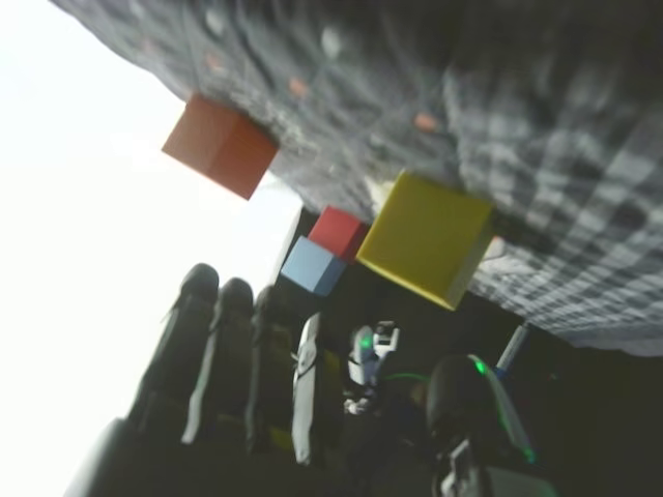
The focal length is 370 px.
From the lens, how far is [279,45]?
14.9 cm

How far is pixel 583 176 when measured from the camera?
0.409ft

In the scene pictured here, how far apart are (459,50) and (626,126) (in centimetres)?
5.1

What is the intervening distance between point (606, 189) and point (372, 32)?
99 millimetres

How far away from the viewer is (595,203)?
137mm

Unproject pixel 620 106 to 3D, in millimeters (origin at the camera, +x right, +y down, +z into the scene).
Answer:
(75, -47, 92)

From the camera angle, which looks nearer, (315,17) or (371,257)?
(315,17)

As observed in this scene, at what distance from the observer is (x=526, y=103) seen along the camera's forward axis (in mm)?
105

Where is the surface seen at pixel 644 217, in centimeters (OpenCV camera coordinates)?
(11.5, -2.4, 12.9)

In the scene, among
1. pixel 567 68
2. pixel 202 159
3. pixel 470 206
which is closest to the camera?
pixel 567 68

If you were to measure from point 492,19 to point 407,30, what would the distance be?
26mm

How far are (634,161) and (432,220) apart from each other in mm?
119

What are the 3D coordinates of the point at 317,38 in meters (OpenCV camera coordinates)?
(-0.008, -0.091, 0.131)

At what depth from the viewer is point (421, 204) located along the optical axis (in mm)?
222

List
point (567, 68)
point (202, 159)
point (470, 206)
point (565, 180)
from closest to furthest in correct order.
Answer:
point (567, 68) < point (565, 180) < point (470, 206) < point (202, 159)

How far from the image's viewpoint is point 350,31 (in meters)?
0.119

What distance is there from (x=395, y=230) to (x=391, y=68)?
115mm

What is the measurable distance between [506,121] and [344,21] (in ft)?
0.209

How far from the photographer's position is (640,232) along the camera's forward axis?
0.141m

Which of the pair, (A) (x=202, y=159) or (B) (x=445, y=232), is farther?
(A) (x=202, y=159)

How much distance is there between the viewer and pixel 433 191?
0.717 feet

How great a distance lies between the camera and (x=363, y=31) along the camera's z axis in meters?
0.116
